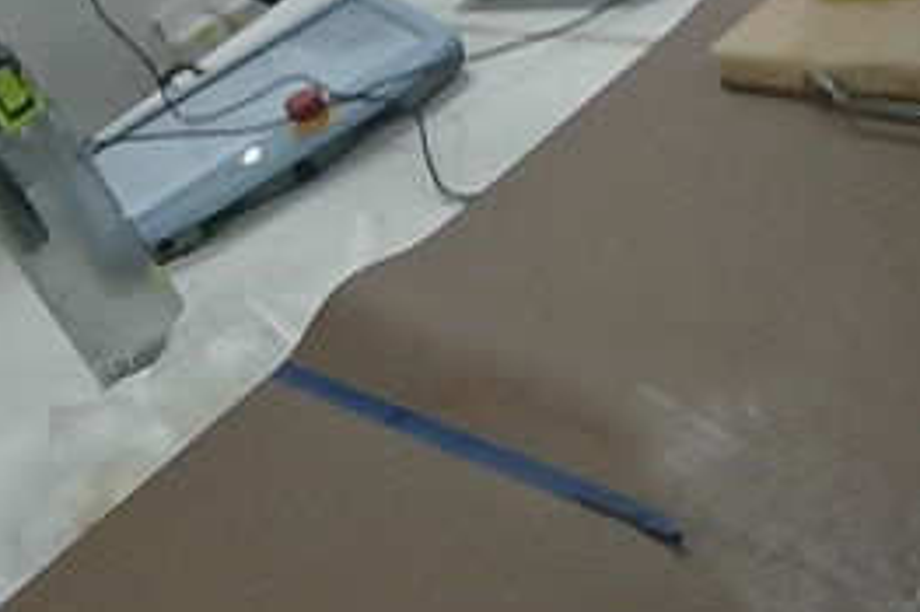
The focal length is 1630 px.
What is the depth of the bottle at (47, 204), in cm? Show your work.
Physical size ≈ 6.4 cm
Endpoints: (1, 236), (97, 172)
Size in pixels = √((97 - 1)² + (236 - 172)²) = 115 px
Depth = focal length · physical size / size in pixels = 1630 · 6.4 / 115 = 90.7 cm
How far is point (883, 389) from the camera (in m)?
0.531
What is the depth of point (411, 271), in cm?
72.7
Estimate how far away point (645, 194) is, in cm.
70.1
